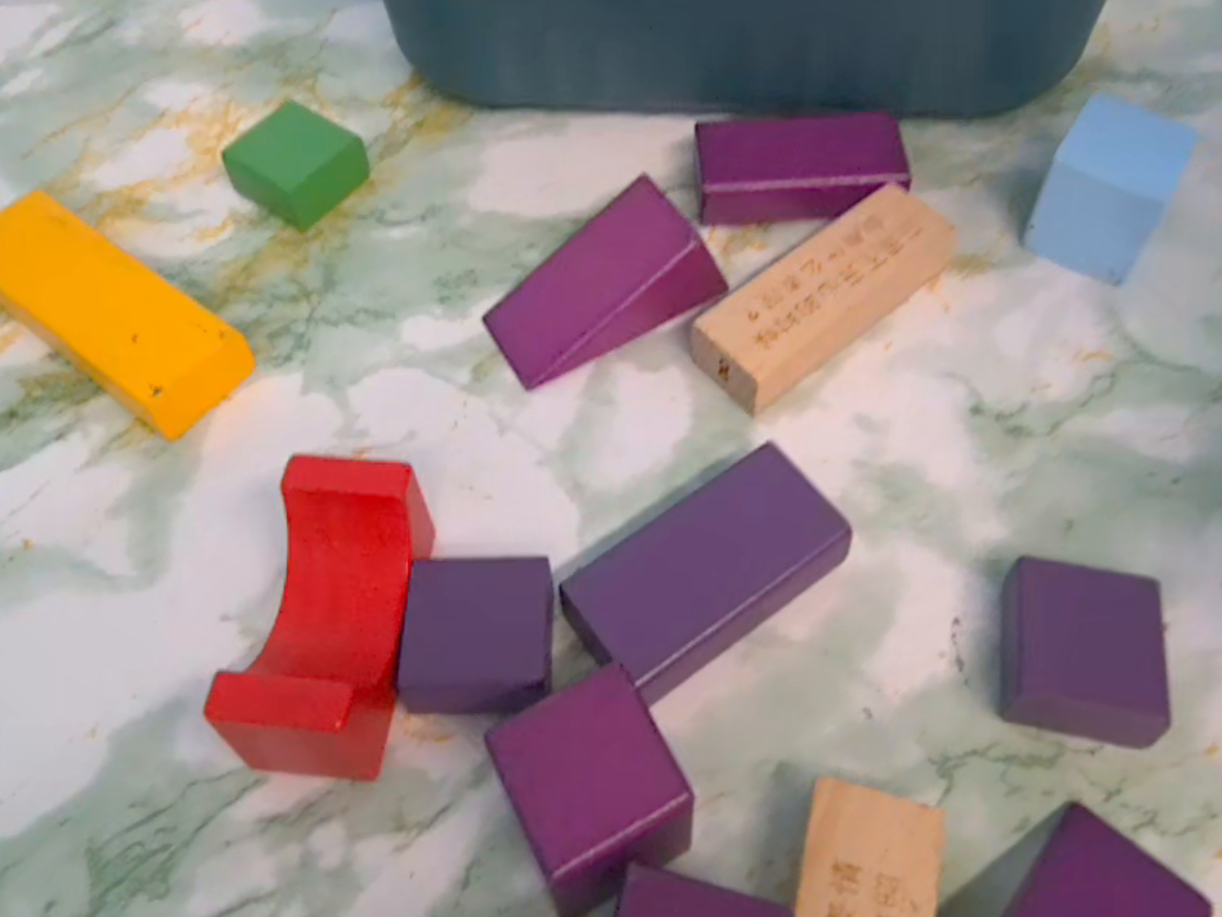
closer one (the purple bar at pixel (724, 558), the light-blue block at pixel (1113, 181))	The purple bar
the purple bar at pixel (724, 558) tip-to-tip length	6.2 centimeters
width across the purple bar at pixel (724, 558)	3.2 centimeters
